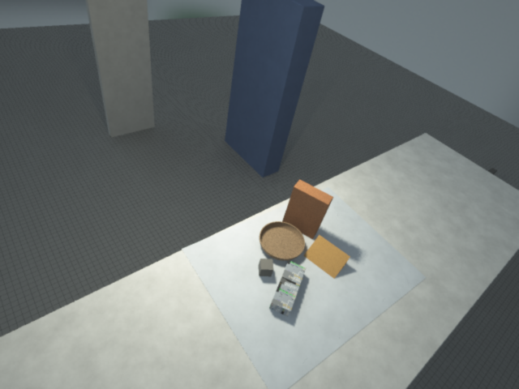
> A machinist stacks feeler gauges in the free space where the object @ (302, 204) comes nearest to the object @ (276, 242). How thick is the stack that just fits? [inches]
0.4 inches
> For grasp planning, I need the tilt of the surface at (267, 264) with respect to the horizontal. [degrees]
0°
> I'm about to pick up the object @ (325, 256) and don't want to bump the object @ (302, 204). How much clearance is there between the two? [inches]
0.6 inches
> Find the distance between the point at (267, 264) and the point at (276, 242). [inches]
4.3 inches
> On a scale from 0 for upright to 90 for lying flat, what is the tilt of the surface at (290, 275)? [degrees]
90°
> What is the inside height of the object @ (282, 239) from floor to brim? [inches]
0.7 inches
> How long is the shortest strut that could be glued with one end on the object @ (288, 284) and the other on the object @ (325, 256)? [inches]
2.0 inches
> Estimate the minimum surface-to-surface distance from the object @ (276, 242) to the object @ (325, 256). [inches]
0.5 inches
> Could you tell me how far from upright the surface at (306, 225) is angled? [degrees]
0°
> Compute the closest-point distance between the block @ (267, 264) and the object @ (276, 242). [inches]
0.7 inches
